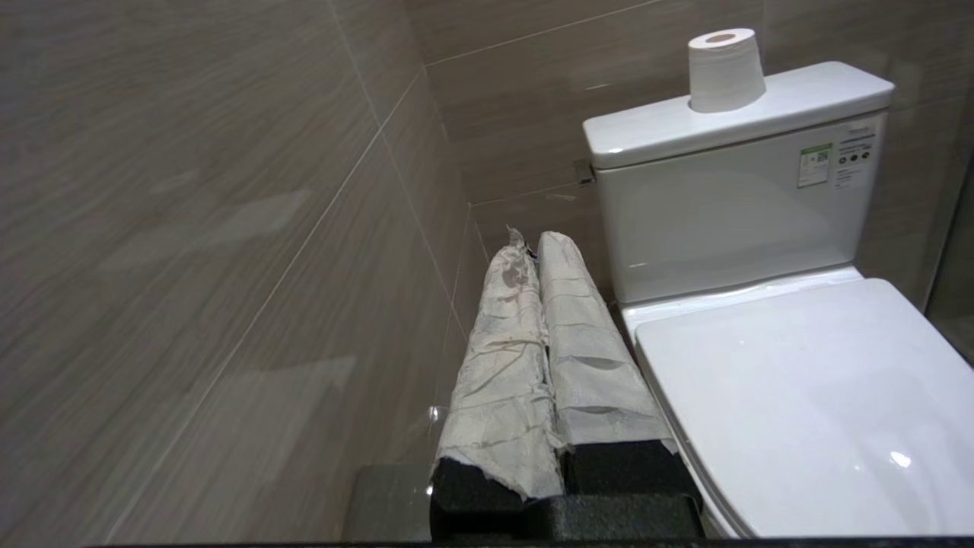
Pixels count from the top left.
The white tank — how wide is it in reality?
406 mm.
